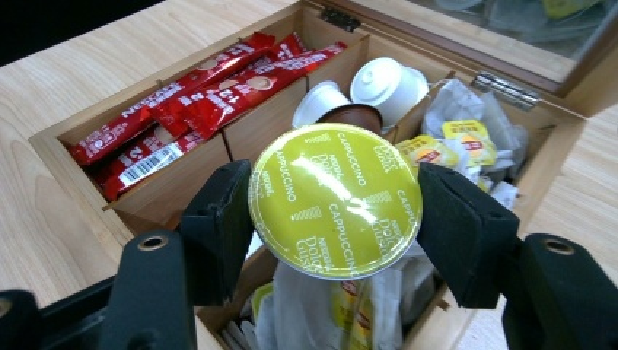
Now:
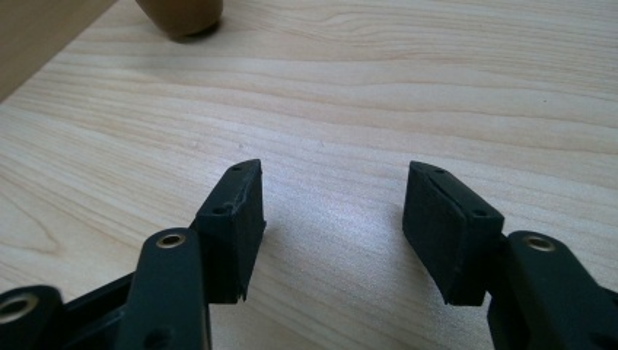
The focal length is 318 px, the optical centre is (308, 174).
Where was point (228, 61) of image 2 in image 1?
out of view
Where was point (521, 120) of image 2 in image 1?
out of view
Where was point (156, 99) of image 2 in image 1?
out of view
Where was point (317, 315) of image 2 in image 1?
out of view
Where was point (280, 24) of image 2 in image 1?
out of view
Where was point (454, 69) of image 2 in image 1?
out of view
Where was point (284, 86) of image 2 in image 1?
out of view
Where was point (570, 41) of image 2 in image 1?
out of view
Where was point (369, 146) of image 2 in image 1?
out of view
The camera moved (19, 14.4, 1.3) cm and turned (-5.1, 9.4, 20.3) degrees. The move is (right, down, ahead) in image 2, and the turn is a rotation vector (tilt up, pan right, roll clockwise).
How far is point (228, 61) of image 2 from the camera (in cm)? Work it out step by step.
Match in image 1: out of view, so can't triangulate
Depth by eye ≈ 15.9 cm
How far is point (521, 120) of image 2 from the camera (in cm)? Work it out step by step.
Match in image 1: out of view, so can't triangulate
Depth by eye ≈ 12.8 cm
